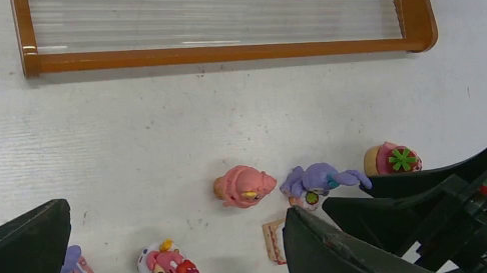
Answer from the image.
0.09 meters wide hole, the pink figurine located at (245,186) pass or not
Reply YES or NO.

YES.

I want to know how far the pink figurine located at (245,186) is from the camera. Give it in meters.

0.329 meters.

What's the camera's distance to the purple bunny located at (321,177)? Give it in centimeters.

37.8 centimeters.

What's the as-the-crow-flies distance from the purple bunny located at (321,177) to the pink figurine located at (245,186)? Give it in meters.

0.094 meters.

